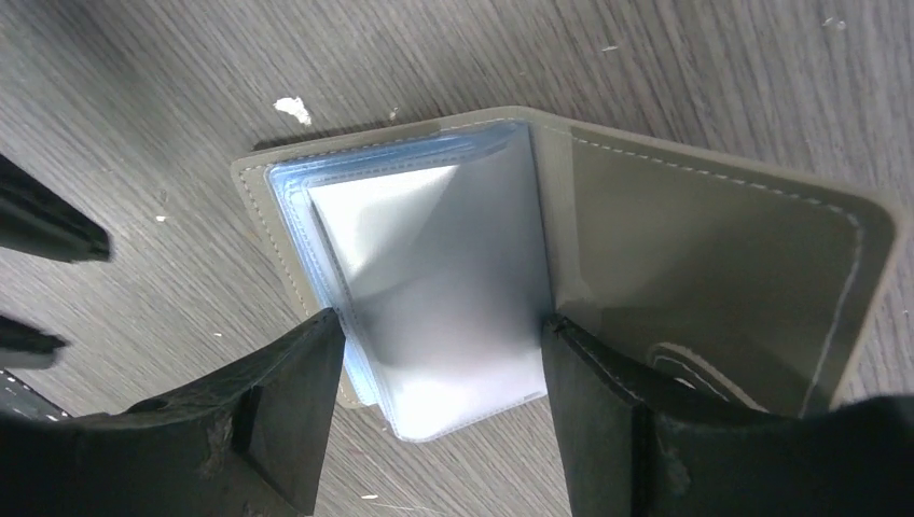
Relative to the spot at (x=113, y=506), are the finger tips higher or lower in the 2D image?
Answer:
The finger tips are higher in the 2D image.
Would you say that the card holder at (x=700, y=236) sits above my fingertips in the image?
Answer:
Yes.
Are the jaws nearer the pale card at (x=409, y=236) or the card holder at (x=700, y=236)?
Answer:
The pale card is the nearer one.
